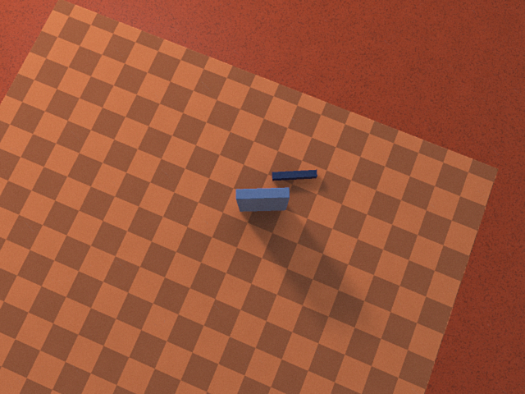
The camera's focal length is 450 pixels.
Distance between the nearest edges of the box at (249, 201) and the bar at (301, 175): 39 mm
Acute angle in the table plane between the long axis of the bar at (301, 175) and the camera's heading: 87 degrees
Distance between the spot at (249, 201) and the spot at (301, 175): 138 mm
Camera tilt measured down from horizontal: 79 degrees
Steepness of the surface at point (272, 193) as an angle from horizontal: 0 degrees
